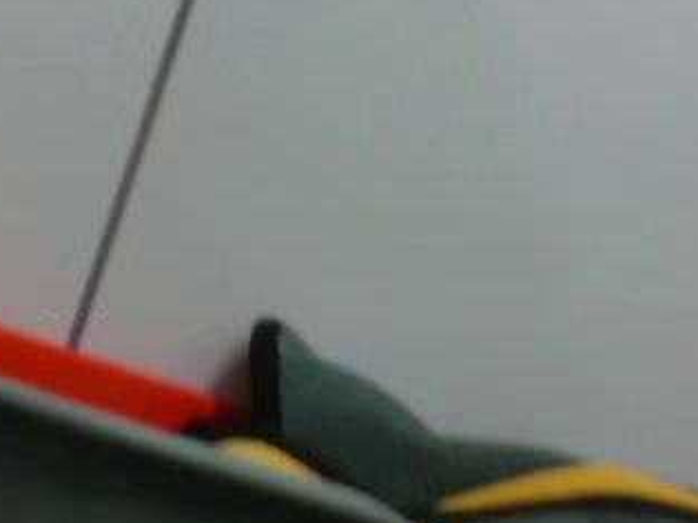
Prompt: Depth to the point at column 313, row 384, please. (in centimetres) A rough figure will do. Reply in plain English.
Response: It's roughly 43 centimeters from the lens.

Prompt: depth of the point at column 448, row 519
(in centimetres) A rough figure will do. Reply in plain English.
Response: I'd estimate 42 centimeters.

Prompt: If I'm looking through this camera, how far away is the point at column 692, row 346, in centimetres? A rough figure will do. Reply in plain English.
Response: The point at column 692, row 346 sits about 55 centimeters away.

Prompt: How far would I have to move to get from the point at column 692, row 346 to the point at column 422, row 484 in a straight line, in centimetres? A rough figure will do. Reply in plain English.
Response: Roughly 16 centimeters.

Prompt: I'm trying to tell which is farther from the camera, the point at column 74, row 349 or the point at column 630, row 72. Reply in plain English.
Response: That's the point at column 630, row 72.

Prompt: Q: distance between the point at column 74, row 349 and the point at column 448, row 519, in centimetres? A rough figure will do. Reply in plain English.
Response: Estimated: 13 centimeters.

